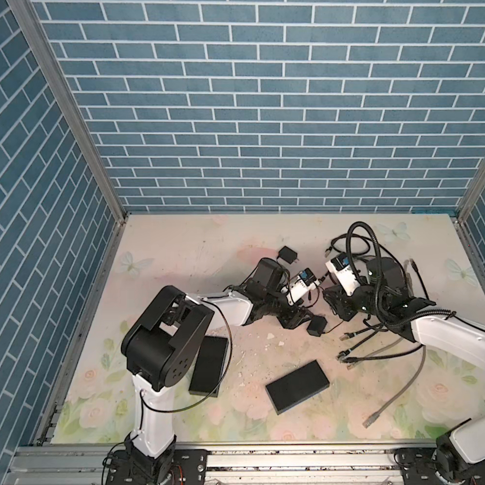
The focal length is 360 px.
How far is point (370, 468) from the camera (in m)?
0.768
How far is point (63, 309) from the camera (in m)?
0.950
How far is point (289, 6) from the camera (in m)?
0.789
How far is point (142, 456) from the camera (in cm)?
63.3
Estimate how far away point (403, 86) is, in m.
0.934
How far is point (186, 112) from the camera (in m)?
0.992
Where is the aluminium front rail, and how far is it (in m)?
(312, 469), 0.761 m
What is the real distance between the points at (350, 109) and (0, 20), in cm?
81.5
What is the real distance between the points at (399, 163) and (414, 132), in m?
0.111
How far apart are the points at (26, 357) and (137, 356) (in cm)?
46.3
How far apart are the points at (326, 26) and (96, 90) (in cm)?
60.9
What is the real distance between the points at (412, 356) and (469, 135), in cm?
65.8
